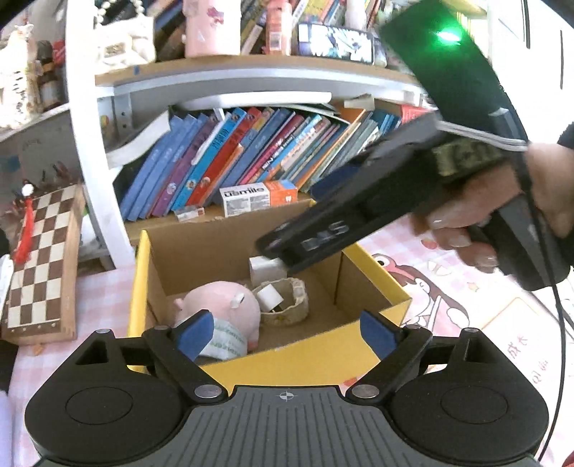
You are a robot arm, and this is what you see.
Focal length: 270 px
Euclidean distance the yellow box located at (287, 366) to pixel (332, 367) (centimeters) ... 5.6
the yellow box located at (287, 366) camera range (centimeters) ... 19.2
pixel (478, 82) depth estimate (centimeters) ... 6.4
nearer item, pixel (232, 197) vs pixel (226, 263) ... pixel (226, 263)
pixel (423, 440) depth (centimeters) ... 3.9
